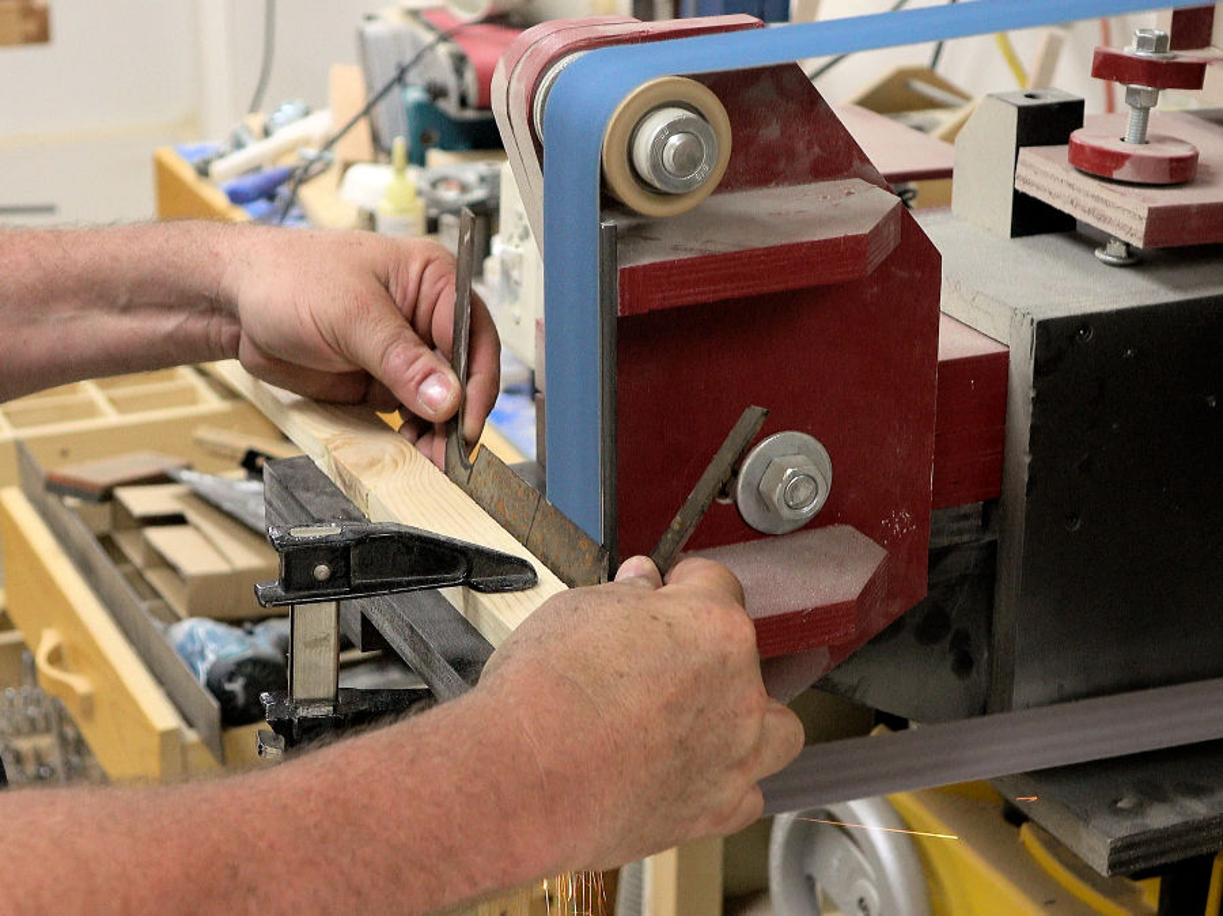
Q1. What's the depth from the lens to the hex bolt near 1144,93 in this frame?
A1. Around 105.5 centimeters.

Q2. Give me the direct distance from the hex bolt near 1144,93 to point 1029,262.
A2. I'd say 9.2 centimeters.

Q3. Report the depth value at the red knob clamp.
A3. 106.0 centimeters, roughly.

